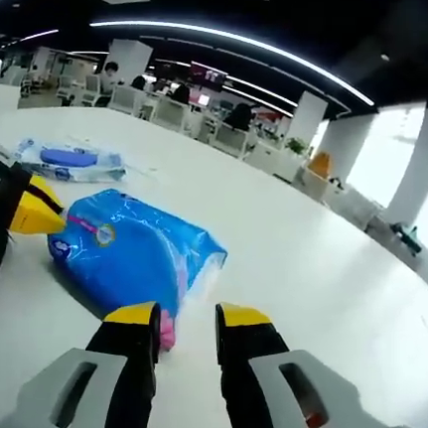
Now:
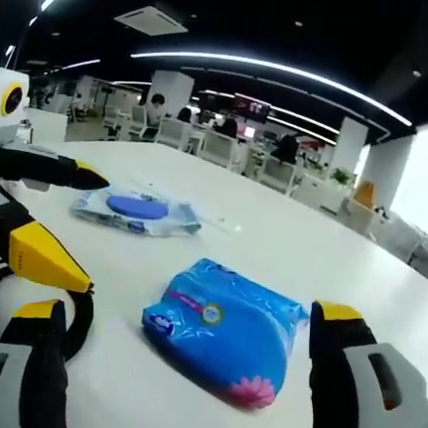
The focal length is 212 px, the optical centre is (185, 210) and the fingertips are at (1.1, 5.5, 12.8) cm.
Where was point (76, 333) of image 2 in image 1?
out of view
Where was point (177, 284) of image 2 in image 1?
[76, 209]
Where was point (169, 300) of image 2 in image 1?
[70, 225]
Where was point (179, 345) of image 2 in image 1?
[73, 267]
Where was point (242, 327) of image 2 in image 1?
[134, 248]
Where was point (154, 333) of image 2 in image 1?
[56, 259]
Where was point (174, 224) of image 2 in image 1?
[100, 170]
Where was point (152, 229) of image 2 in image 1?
[77, 175]
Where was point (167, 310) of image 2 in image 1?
[67, 234]
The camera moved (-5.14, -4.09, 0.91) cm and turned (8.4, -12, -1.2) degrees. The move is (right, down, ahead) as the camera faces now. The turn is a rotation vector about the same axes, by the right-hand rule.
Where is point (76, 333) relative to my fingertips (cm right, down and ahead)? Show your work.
In image 1: out of view, so can't triangulate
Depth ≈ 13.7 cm
Right of the camera ≈ -9.0 cm
Down from the camera ≈ 10.2 cm
From the fingertips = (right, down, depth) − fingertips = (-9.0, 10.2, 13.7) − (1.1, 5.5, 12.8) = (-10.1, 4.7, 0.9) cm
Is that point where the fingertips would close? no
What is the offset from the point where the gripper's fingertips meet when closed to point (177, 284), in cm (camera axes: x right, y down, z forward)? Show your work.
In image 1: (76, 209)
Lens distortion: too large to triangulate
Depth ≈ 17.4 cm
Right of the camera ≈ -0.7 cm
Down from the camera ≈ 6.3 cm
From the fingertips = (right, down, depth) − fingertips = (-0.7, 6.3, 17.4) − (1.1, 5.5, 12.8) = (-1.8, 0.8, 4.6) cm
Is that point where the fingertips would close? no
